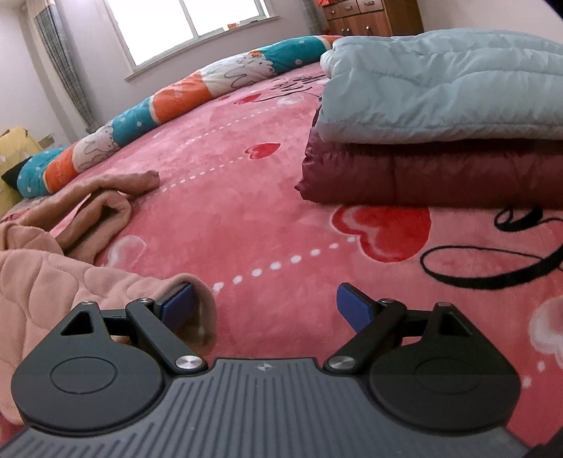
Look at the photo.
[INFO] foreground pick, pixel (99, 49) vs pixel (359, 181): pixel (359, 181)
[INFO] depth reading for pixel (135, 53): 1731 millimeters
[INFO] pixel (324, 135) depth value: 164 millimeters
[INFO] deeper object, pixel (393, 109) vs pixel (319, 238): pixel (319, 238)
